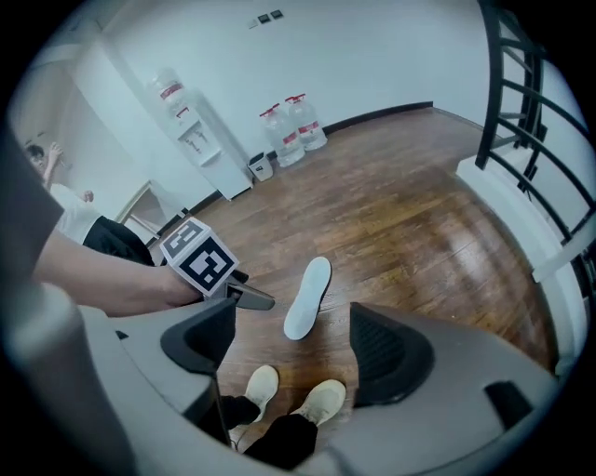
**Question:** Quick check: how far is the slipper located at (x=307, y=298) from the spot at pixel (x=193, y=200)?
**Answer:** Roughly 192.1 cm.

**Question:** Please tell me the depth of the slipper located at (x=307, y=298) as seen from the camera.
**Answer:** Roughly 58.5 cm.

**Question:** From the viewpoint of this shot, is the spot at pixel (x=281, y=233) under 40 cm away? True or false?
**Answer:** False.

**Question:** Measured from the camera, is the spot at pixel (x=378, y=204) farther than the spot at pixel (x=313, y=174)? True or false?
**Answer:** False.

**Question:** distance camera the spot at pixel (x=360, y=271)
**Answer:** Roughly 56.4 cm.

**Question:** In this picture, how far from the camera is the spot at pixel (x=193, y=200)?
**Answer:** Roughly 161.4 cm.

